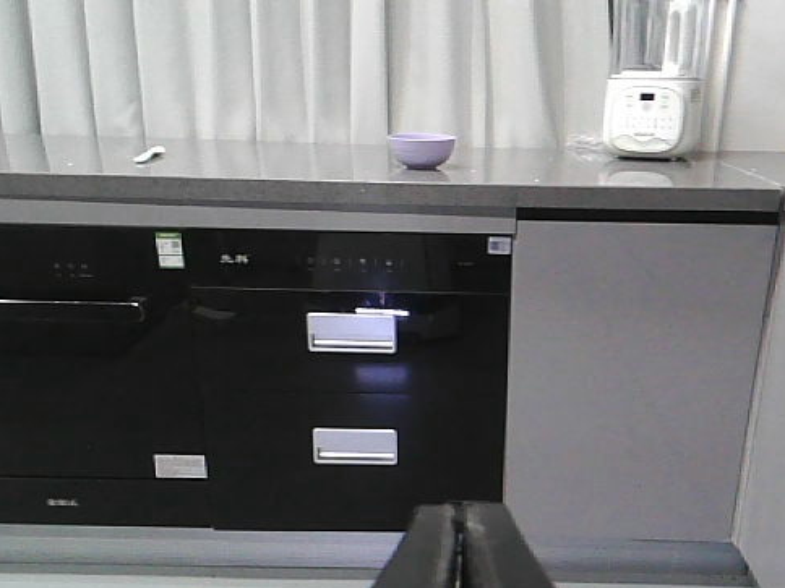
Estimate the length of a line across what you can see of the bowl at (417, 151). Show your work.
Real size ≈ 10.9 cm
Endpoints: (393, 151), (451, 151)
Size in pixels = 451 - 393 = 58 px
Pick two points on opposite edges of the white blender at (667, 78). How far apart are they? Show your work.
Real size ≈ 19.1 cm
Endpoints: (610, 74), (702, 81)
Size in pixels = √((702 - 610)² + (81 - 74)²) = 92 px
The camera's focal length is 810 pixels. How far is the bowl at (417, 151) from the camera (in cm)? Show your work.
Depth = focal length × real size / size in pixels = 810 × 10.9 / 58 = 152.2 cm
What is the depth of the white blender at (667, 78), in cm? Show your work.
Depth = focal length × real size / size in pixels = 810 × 19.1 / 92 = 168.2 cm
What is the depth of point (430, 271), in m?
1.45
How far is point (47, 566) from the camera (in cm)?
168.9
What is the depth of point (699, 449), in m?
1.56
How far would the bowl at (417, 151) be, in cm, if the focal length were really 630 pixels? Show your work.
Depth = focal length × real size / size in pixels = 630 × 10.9 / 58 = 118.4 cm
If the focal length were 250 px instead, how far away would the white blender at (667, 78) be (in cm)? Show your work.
Depth = focal length × real size / size in pixels = 250 × 19.1 / 92 = 51.9 cm
